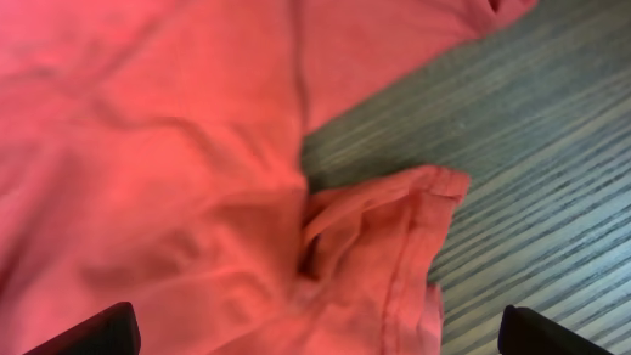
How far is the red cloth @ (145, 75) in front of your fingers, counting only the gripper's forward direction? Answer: about 4.0 in
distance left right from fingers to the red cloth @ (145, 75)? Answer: left 3.2 in
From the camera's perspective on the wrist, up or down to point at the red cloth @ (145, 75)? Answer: up
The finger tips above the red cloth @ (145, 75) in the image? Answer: no
